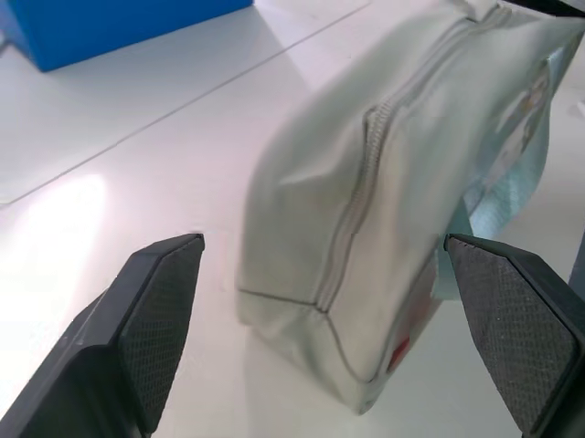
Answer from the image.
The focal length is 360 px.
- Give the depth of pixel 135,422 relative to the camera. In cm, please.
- I'd say 6.6 cm.
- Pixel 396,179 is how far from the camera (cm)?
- Depth: 11.3 cm.
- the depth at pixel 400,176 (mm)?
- Maybe 112 mm.
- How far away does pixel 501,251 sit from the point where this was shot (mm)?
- Close to 81 mm.
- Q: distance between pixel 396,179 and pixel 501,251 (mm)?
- Just about 41 mm.
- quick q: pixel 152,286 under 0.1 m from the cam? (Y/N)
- Y
